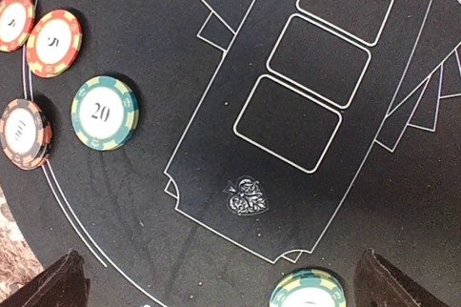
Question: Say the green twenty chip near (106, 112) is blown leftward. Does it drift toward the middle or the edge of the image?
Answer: The edge.

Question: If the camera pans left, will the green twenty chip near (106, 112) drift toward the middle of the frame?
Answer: Yes.

